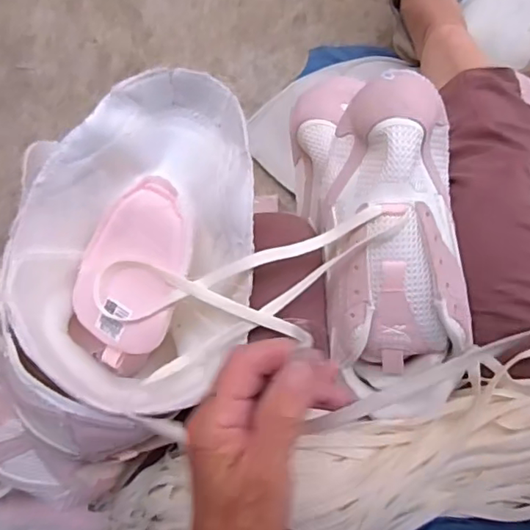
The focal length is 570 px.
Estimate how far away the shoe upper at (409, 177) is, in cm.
40.9
